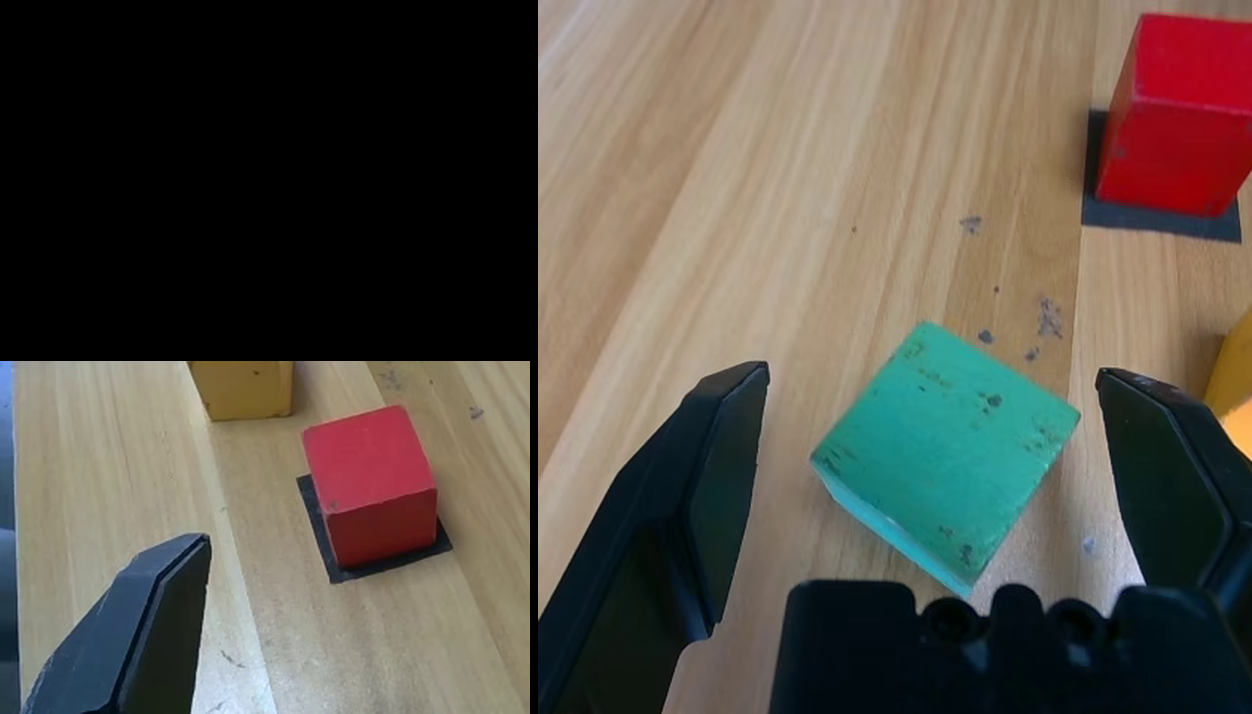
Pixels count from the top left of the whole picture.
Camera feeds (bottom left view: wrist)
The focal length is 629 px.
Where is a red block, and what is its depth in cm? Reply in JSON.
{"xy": [371, 484], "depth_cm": 22.2}
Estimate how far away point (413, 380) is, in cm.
29.6
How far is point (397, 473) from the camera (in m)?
0.223
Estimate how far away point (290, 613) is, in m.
0.241
